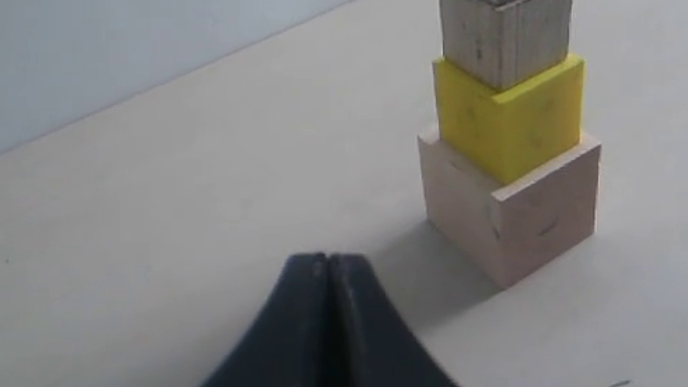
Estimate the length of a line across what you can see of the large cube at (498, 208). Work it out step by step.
True size ≈ 9.9 cm
Edges: (426, 205), (594, 213)
Apparent size = √((594 − 426)² + (213 − 205)²) = 168 px
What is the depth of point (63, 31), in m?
0.568
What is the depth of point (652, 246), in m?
0.414
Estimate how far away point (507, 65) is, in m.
0.332
